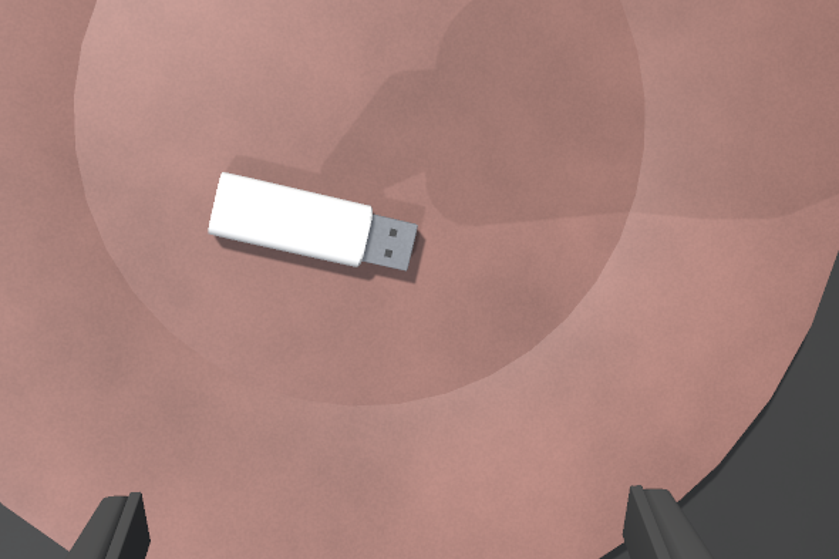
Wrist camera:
tcp to the plate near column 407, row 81 along the approach axis, how far
Reply in plain English. -> In the pointing direction, the distance still to close between the jaws and the plate is 109 mm.
tcp to pixel column 548, row 215 along the approach axis, how far
Reply in plain English. -> In the pointing direction, the distance still to close between the jaws and pixel column 548, row 215 is 100 mm.
tcp to the USB stick along the approach axis, how far
Reply in plain English. -> In the pointing direction, the distance still to close between the jaws and the USB stick is 84 mm.
tcp to pixel column 120, row 487 along the approach axis, how far
Reply in plain English. -> In the pointing direction, the distance still to close between the jaws and pixel column 120, row 487 is 56 mm.
tcp to pixel column 774, row 7 along the approach axis, how far
Reply in plain English. -> In the pointing direction, the distance still to close between the jaws and pixel column 774, row 7 is 119 mm.
To point the jaws dead-on at the plate, how much should they move horizontally and vertically in the gripper's own frame? Reply in plain English. -> To line the gripper up with the plate, it should move 6 mm to the right and 37 mm up.
